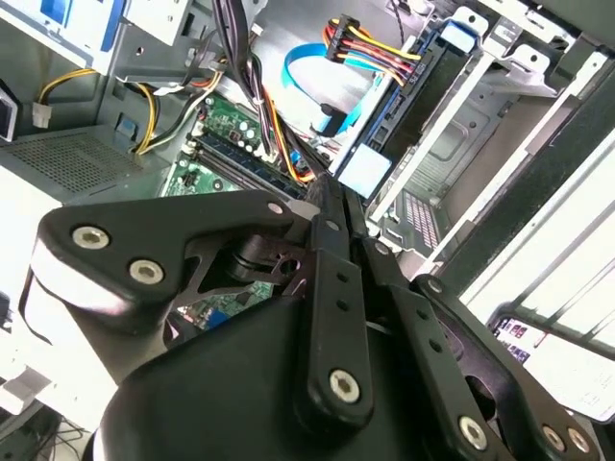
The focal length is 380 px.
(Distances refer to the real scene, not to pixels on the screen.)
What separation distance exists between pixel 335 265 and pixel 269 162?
284 mm

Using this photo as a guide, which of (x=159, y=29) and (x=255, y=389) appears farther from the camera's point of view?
(x=159, y=29)

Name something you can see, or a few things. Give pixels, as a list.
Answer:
- blue flat cable (289,64)

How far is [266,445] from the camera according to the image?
0.184 feet

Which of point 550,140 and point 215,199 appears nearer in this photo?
point 215,199

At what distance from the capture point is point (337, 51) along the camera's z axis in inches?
8.34

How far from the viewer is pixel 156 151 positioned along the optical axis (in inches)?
16.41

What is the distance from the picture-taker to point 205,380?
61mm

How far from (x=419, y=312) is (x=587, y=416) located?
17.93 inches

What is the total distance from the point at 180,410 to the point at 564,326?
44.6 centimetres

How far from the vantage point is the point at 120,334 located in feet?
0.226

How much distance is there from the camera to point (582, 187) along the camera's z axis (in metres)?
0.341

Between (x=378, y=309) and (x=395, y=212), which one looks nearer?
(x=378, y=309)

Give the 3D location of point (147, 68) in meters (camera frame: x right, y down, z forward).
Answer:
(-0.113, -0.113, 0.267)

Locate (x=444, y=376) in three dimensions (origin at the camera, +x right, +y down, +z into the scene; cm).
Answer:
(2.8, 3.0, 7.6)

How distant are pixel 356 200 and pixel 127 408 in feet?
0.387

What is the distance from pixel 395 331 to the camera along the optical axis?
0.091 m

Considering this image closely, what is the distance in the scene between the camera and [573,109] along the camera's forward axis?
0.586 ft
